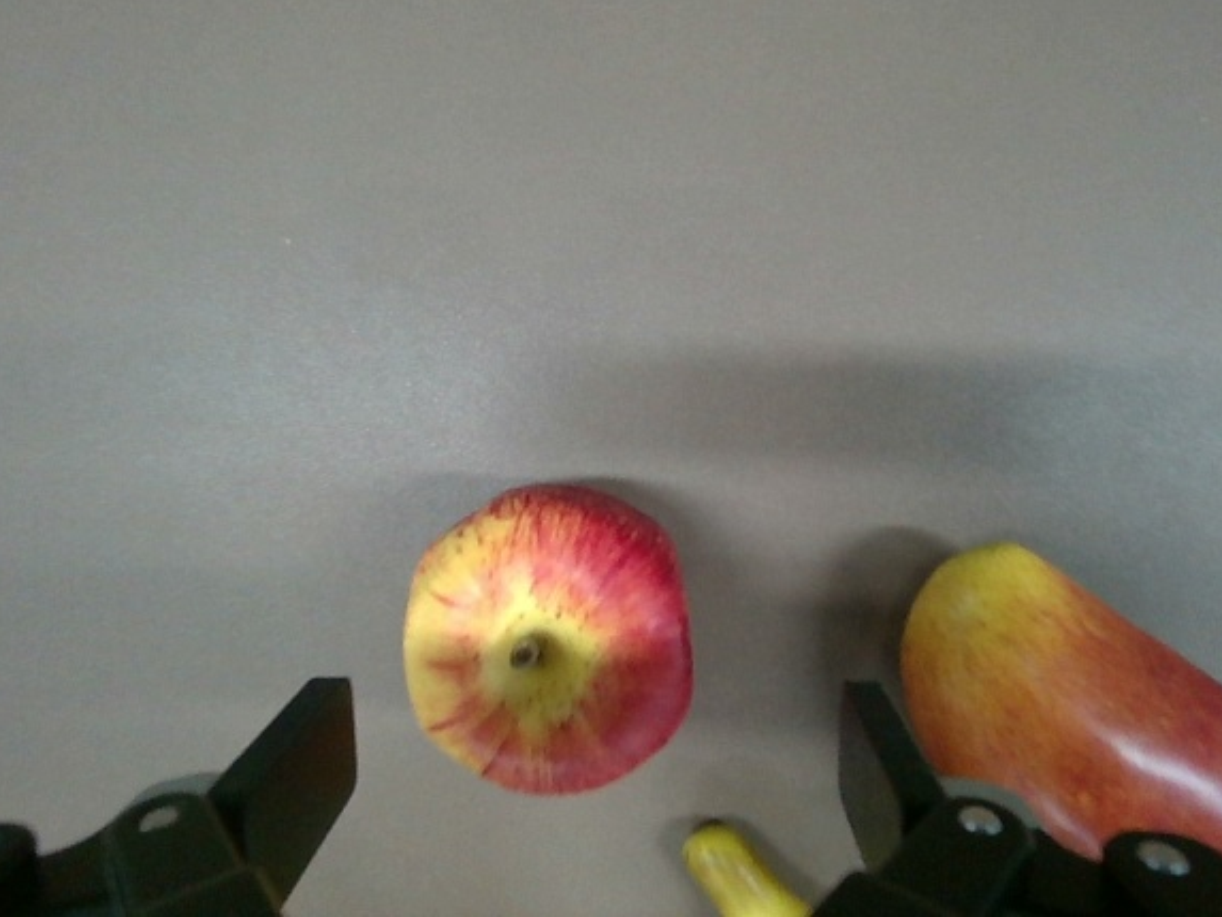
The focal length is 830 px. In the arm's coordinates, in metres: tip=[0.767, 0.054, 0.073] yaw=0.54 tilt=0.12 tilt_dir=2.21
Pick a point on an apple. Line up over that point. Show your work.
Apple: at (549, 662)
Going straight down, the gripper lands at: (602, 702)
Gap right in the image ~ -0.012 m
Gap up in the image ~ 0.009 m
Image right, in the arm's axes = (cos(yaw), sin(yaw)) = (cos(0.54), sin(0.54)) = (0.858, 0.514)
Image up, in the arm's axes = (-sin(yaw), cos(yaw)) = (-0.514, 0.858)
Move = gap right * image right + gap up * image up = -0.012 * (0.858, 0.514) + 0.009 * (-0.514, 0.858) = (-0.015, 0.002) m
New position = tip + move = (0.767, 0.054) + (-0.015, 0.002) = (0.752, 0.056) m
Length of the move = sqrt((-0.015)**2 + 0.002**2) = 0.015 m
Lined up already (within 0.02 m)? 0.015 < 0.02, so yes
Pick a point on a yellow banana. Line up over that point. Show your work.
Yellow banana: at (724, 864)
Going straight down, the gripper lands at: (602, 702)
Gap right in the image ~ 0.028 m
Gap up in the image ~ -0.061 m
Image right, in the arm's axes = (cos(yaw), sin(yaw)) = (cos(0.54), sin(0.54)) = (0.858, 0.514)
Image up, in the arm's axes = (-sin(yaw), cos(yaw)) = (-0.514, 0.858)
Move = gap right * image right + gap up * image up = 0.028 * (0.858, 0.514) + (-0.061) * (-0.514, 0.858) = (0.055, -0.038) m
New position = tip + move = (0.767, 0.054) + (0.055, -0.038) = (0.822, 0.016) m
Length of the move = sqrt(0.055**2 + (-0.038)**2) = 0.067 m
Lined up already (within 0.02 m)? 0.067 >= 0.02, so no
